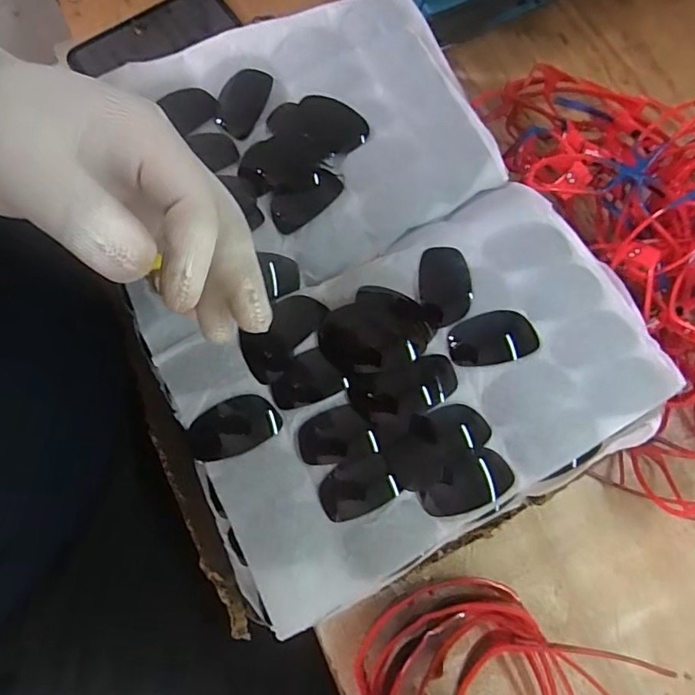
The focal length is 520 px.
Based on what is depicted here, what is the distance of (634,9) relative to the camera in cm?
55.7

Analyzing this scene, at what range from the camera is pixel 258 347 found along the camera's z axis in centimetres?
34.9

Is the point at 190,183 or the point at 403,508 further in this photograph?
the point at 403,508

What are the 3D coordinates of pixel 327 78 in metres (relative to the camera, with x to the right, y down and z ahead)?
(-0.014, -0.198, 0.376)

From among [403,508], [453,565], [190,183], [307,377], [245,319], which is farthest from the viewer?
[453,565]

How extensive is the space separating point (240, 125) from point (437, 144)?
0.142m

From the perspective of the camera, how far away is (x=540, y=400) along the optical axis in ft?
1.044

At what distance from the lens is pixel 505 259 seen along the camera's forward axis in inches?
13.47

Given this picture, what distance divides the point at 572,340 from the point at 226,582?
0.282 metres

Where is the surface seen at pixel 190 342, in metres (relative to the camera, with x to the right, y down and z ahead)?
(-0.100, -0.003, 0.328)

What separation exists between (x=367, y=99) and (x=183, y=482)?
30.6cm

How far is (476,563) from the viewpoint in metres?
0.404

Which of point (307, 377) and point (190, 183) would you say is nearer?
point (190, 183)

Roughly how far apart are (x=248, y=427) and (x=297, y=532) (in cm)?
7.8

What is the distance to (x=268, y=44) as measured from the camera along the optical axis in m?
0.380

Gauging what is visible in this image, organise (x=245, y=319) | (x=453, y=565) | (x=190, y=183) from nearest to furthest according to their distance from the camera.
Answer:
1. (x=190, y=183)
2. (x=245, y=319)
3. (x=453, y=565)

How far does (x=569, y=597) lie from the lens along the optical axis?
0.402 metres

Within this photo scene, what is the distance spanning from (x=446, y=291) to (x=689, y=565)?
0.979 ft

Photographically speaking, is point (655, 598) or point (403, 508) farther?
point (655, 598)

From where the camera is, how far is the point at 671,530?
1.373 ft

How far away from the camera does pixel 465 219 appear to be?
1.185 ft

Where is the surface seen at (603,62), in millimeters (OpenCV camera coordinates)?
(270, -301, 540)

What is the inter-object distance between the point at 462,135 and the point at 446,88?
42 mm
